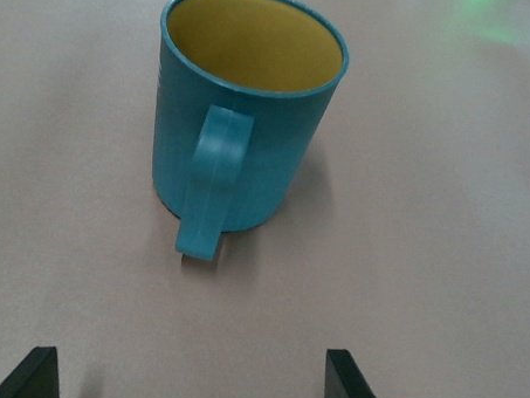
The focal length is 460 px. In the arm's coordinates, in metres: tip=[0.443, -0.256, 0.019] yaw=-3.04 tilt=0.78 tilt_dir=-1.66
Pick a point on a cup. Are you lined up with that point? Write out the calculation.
Cup: pixel (254, 63)
Spot straight below the gripper: (186, 377)
Gap right in the image ≈ 0.025 m
Gap up in the image ≈ 0.144 m
Image right, in the arm's axes = (cos(yaw), sin(yaw)) = (cos(-3.04), sin(-3.04)) = (-0.995, -0.101)
Image up, in the arm's axes = (-sin(yaw), cos(yaw)) = (0.101, -0.995)
Move = gap right × image right + gap up × image up = 0.025 × (-0.995, -0.101) + 0.144 × (0.101, -0.995) = (-0.010, -0.146) m
Goal = tip + move = (0.443, -0.256) + (-0.010, -0.146) = (0.433, -0.402) m
Distance to move = √((-0.010)² + (-0.146)²) = 0.146 m
Lined up (within 0.02 m)? 0.146 ≥ 0.02, so no
